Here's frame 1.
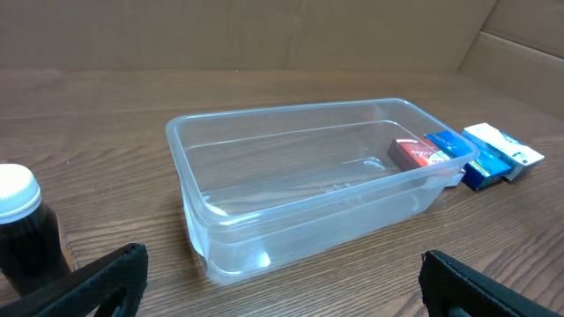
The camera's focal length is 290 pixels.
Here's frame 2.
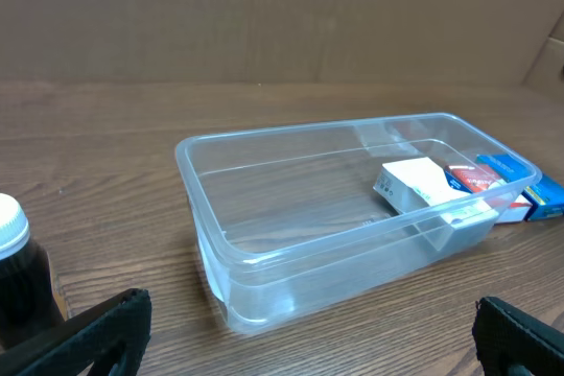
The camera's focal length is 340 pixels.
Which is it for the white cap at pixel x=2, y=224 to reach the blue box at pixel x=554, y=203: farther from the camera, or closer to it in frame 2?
farther
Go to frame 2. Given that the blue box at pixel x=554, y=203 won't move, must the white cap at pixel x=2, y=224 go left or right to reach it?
right
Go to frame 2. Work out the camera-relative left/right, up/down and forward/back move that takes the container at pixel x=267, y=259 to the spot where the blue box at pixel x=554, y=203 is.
33.0 cm right, 2.1 cm up and 23.3 cm forward
